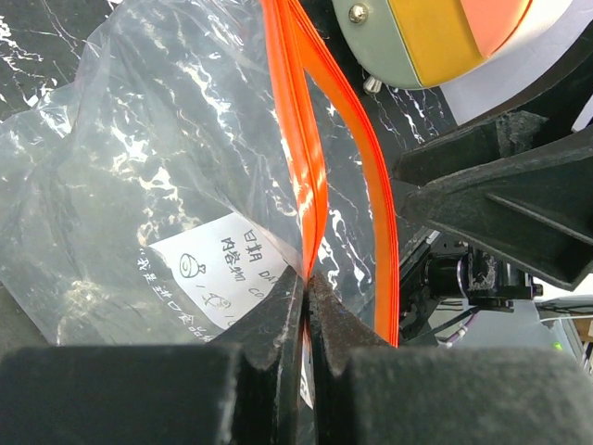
Compared with the zipper at <294, 120>, is the spot at pixel <12, 166> farther from the camera? Format: JSON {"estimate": true}
Find which of the spot at pixel <79, 300> and the spot at pixel <140, 52> lies farther from the camera. Format: JSON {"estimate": "spot at pixel <140, 52>"}
Compute the norm of the vector from the zipper at <294, 120> to the spot at pixel <12, 166>. (Unit: metres) Format: JSON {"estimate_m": 0.279}
How far back from the lens is the spot at pixel <39, 237> in metres? Format: JSON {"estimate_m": 0.314}
camera to the spot at pixel <591, 41> distance pls
(Unit: metres) Format: JSON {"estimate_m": 0.179}
Work out how far the spot at pixel <170, 78> is from the camera's viewpoint. (Unit: metres) Format: JSON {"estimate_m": 0.388}
Work out how far the spot at pixel <117, 28> is from the camera's viewpoint. (Unit: metres) Format: JSON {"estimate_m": 0.364}
distance from the spot at pixel <79, 300> to the spot at pixel <39, 237> in metres? Format: JSON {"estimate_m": 0.058}
